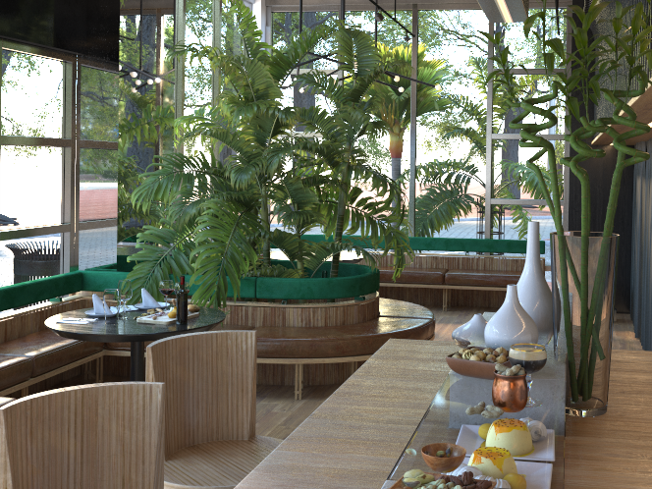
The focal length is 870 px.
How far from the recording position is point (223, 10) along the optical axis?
10436 millimetres

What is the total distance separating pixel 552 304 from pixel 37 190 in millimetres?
5487

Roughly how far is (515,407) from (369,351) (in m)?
4.69

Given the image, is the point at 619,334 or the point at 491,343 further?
the point at 619,334

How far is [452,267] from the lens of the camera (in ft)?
35.5

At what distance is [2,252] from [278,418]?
2426 mm

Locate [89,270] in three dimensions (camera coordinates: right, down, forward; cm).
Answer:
(-194, 20, 756)

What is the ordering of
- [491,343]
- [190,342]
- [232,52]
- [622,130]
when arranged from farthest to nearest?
1. [232,52]
2. [622,130]
3. [190,342]
4. [491,343]

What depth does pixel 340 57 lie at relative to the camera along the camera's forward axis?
736 cm

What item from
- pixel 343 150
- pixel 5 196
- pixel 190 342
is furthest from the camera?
pixel 343 150

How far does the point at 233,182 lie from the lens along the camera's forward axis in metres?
6.95

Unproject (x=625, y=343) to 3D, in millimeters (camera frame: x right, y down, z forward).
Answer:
(2999, 996, 8560)

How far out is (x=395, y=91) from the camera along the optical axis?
11.0 m

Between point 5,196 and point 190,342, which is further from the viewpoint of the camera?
point 5,196

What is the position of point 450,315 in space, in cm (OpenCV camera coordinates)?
(145, 83, 1016)

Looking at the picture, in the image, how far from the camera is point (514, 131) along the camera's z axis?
34.9 ft

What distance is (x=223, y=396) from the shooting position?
11.2 feet

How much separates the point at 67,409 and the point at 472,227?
871 centimetres

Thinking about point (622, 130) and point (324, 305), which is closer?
point (622, 130)

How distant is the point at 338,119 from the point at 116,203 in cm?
198

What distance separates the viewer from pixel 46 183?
7.25m

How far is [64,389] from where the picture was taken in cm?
259

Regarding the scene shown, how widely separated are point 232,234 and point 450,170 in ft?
14.8
